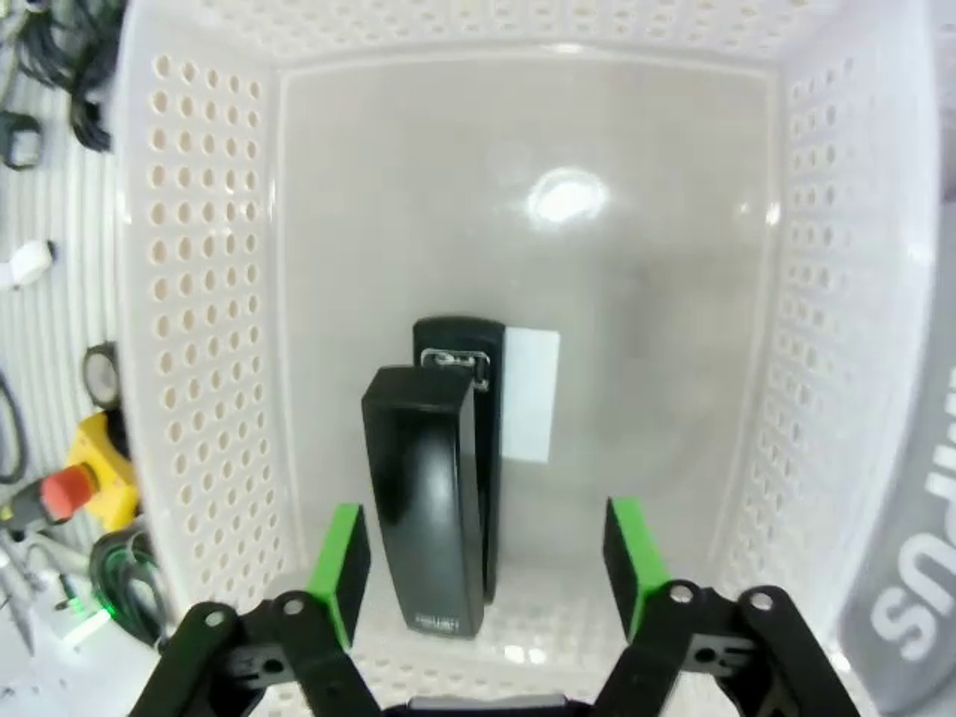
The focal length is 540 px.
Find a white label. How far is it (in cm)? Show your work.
Location: (529, 347)
Opposite edges: (527, 460), (533, 329)
Apparent size = √((533 − 527)² + (460 − 329)²) = 131 px
Real size ≈ 5.0 cm
Distance from the camera = focal length × real size ÷ apparent size = 540 × 5.0 ÷ 131 = 20.6 cm
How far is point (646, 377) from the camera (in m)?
0.18
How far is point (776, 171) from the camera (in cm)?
15.6
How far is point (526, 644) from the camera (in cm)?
22.7
